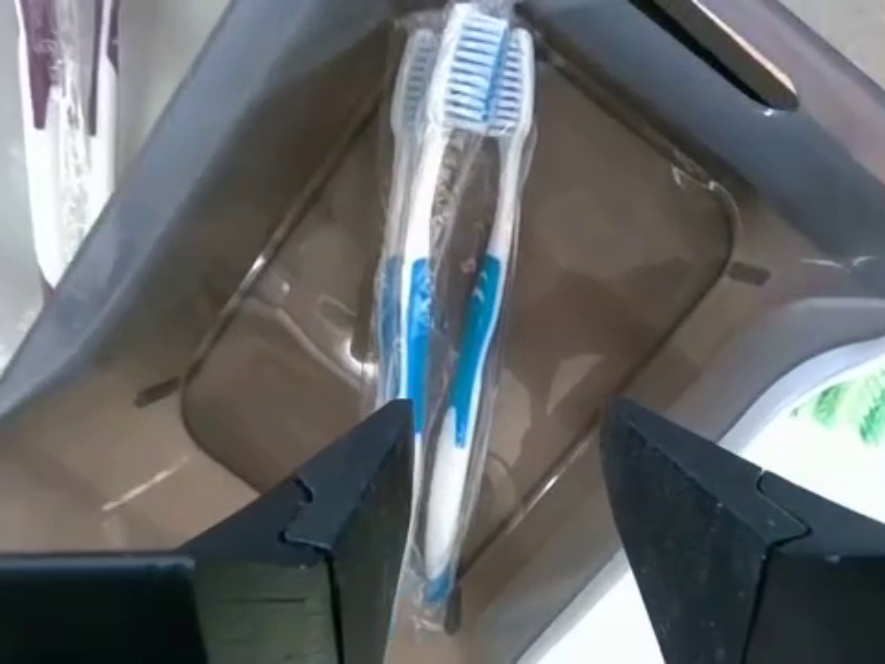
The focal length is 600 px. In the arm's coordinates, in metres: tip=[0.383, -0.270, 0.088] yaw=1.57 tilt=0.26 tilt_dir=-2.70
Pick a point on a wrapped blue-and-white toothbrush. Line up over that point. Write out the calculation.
Wrapped blue-and-white toothbrush: pixel (458, 316)
Going straight down, the gripper lands at: (526, 350)
Gap right in the picture ~ -0.020 m
Gap up in the picture ~ 0.012 m
Picture right, in the arm's axes = (cos(yaw), sin(yaw)) = (cos(1.57), sin(1.57)) = (0.001, 1.000)
Picture up, in the arm's axes = (-sin(yaw), cos(yaw)) = (-1.000, 0.001)
Move = gap right * picture right + gap up * picture up = -0.020 * (0.001, 1.000) + 0.012 * (-1.000, 0.001) = (-0.012, -0.020) m
New position = tip + move = (0.383, -0.270) + (-0.012, -0.020) = (0.371, -0.290) m
Distance to move = sqrt((-0.012)**2 + (-0.020)**2) = 0.023 m
Lined up before the move (within 0.02 m)? 0.023 >= 0.02, so no
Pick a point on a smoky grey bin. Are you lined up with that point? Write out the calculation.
Smoky grey bin: pixel (799, 166)
Going straight down, the gripper lands at: (526, 350)
Gap right in the picture ~ 0.062 m
Gap up in the picture ~ 0.051 m
Picture right, in the arm's axes = (cos(yaw), sin(yaw)) = (cos(1.57), sin(1.57)) = (0.001, 1.000)
Picture up, in the arm's axes = (-sin(yaw), cos(yaw)) = (-1.000, 0.001)
Move = gap right * picture right + gap up * picture up = 0.062 * (0.001, 1.000) + 0.051 * (-1.000, 0.001) = (-0.051, 0.062) m
New position = tip + move = (0.383, -0.270) + (-0.051, 0.062) = (0.332, -0.208) m
Distance to move = sqrt((-0.051)**2 + 0.062**2) = 0.080 m
Lined up (within 0.02 m)? 0.080 >= 0.02, so no
